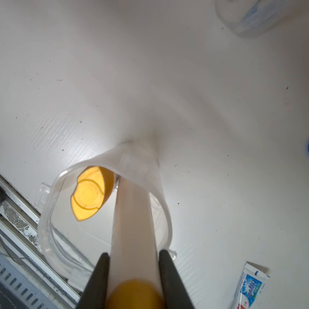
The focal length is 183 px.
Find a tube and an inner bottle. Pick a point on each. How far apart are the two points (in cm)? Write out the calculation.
Tube: pixel (246, 293), depth ~ 25.6 cm
Inner bottle: pixel (88, 193), depth ~ 12.9 cm
Offset across the image ~ 24.4 cm
Depth offset = 25.6 - 12.9 = 12.7 cm
Distance = sqrt(offset across the image**2 + depth offset**2) = sqrt(24.4**2 + 12.7**2) = 27.5 cm
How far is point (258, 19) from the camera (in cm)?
20.3
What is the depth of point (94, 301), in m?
0.061
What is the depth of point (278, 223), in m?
0.237
